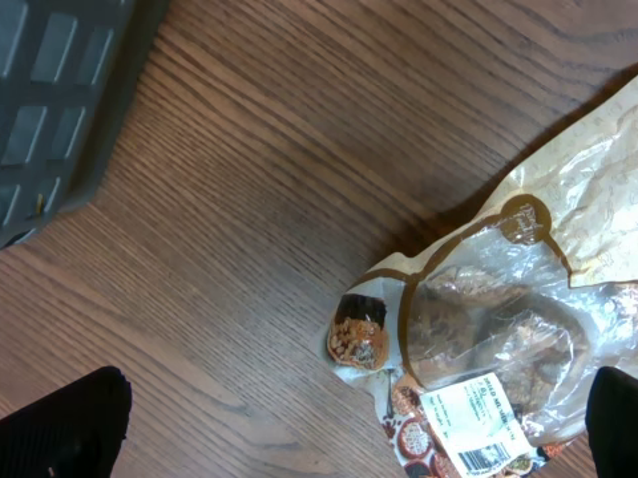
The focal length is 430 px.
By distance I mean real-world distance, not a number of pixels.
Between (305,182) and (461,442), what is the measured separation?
0.514 ft

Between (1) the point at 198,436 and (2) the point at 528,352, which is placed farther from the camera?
(1) the point at 198,436

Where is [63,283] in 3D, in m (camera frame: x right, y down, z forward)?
(-0.164, 0.029, 0.290)

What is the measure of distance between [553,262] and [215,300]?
186mm

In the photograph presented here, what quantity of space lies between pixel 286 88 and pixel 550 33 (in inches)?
5.15

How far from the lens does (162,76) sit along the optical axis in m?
0.245

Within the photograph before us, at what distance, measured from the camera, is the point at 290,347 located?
25.6cm

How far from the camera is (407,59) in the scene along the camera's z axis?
0.690 ft

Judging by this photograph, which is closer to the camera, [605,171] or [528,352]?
[605,171]

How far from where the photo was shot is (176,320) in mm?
273

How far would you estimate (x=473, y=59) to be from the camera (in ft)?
0.664

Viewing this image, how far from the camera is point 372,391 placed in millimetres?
225

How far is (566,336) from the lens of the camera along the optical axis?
0.624 ft

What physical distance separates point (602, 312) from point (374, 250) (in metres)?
0.112

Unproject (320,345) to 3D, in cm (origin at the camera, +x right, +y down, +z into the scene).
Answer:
(0.2, 6.2, 25.1)

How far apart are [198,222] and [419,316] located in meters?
0.137

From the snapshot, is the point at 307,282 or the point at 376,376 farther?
the point at 307,282

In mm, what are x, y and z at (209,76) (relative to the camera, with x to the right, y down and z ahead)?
(-59, -88, 238)

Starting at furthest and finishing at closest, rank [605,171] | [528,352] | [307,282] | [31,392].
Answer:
[31,392], [307,282], [528,352], [605,171]

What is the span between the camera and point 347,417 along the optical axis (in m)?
0.256

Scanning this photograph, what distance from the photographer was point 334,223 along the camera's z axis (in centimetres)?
23.6

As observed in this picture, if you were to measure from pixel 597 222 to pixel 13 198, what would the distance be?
25.4 cm

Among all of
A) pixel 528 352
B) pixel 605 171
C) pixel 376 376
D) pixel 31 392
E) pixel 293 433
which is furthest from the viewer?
pixel 31 392
